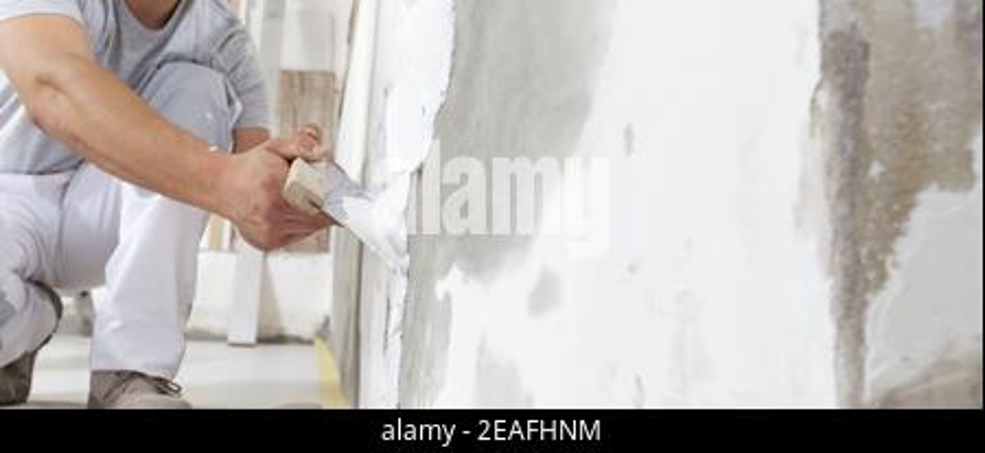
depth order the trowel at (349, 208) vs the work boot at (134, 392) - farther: the work boot
